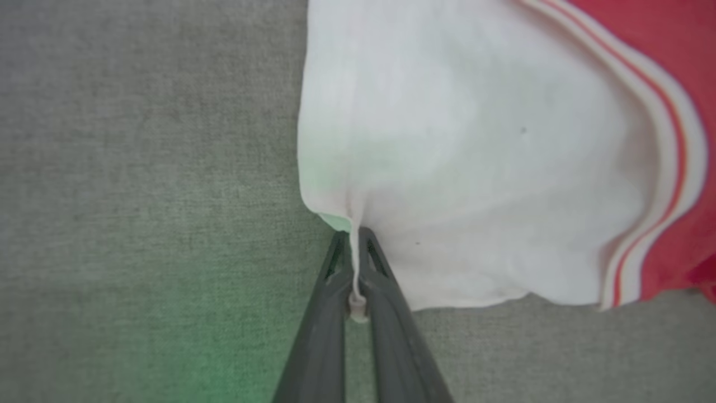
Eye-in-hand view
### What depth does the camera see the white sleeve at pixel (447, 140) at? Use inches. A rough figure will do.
approx. 4 in

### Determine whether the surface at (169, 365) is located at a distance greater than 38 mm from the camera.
yes

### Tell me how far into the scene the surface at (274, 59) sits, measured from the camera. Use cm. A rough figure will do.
approx. 9 cm

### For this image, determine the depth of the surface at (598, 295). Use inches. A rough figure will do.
approx. 4 in

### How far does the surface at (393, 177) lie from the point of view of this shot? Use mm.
approx. 94 mm

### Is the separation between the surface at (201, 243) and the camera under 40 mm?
no

